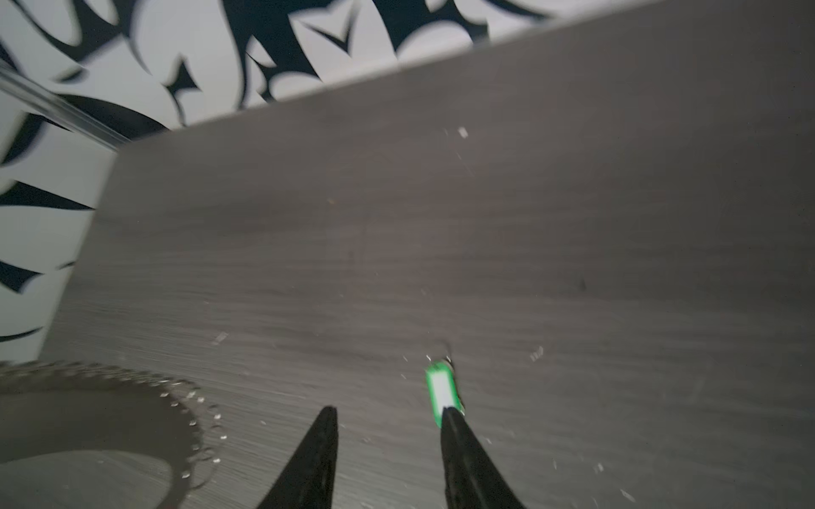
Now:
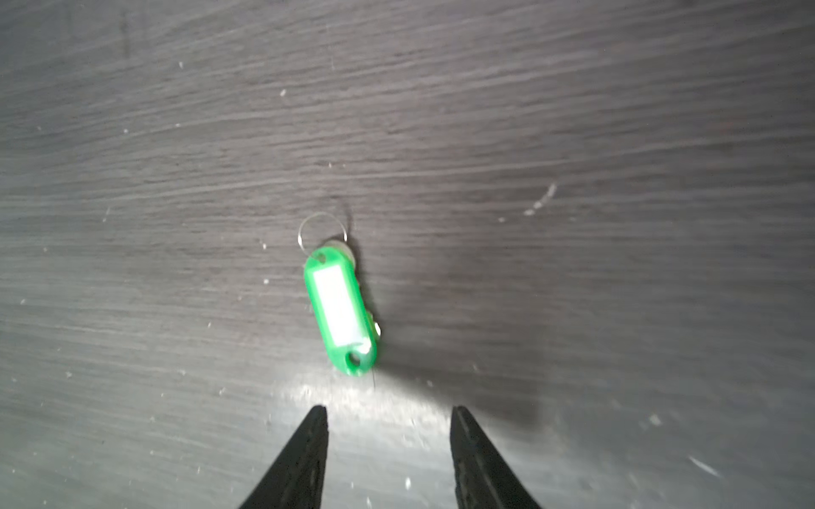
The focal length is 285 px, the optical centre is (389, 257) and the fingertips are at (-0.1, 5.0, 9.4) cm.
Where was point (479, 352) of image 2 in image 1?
[514, 425]
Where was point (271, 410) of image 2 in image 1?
[395, 454]
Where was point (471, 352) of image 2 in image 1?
[510, 424]
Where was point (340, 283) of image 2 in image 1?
[445, 380]
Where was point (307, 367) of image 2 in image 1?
[419, 427]
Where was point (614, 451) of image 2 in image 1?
[582, 485]
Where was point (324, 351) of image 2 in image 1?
[432, 417]
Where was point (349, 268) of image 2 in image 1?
[450, 373]
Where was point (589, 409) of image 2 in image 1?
[569, 460]
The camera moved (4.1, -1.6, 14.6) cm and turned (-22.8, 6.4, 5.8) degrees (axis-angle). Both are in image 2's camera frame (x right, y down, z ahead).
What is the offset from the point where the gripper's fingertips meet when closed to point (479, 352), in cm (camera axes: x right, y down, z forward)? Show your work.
Same point in image 1: (514, 425)
Lens distortion: small, but non-square pixels can throw off triangulation
Depth: about 10.1 cm
Right of the camera: about 3.2 cm
Down from the camera: about 3.1 cm
Offset = (right, down, depth) - fingertips = (3.2, 3.1, 10.1) - (-0.1, 5.0, 9.4) = (3.3, -1.9, 0.7) cm
Would the fingertips close on that exact spot? maybe
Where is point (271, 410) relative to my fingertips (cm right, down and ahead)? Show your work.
Same point in image 1: (395, 454)
Lens distortion: small
With the camera's turn undone = (395, 454) rotated by (22.8, -6.4, -5.8) degrees = (376, 317)
Parallax in x = 376 - 271 = 105 px
Pixels from centre = 376 - 389 = -13 px
Depth = (focal length * move right - pixels from centre * move ahead) / parallax = (285 * 4.1 - (-13) * 14.6) / 105 = (1168.5 - (-189.8)) / 105 = 1358.3 / 105 = 12.9 cm
Right of the camera: about -5.3 cm
Down from the camera: about 6.5 cm
Offset = (right, down, depth) - fingertips = (-5.3, 6.5, 12.9) - (-0.1, 5.0, 9.4) = (-5.2, 1.5, 3.5) cm
Would the fingertips close on that exact spot? no
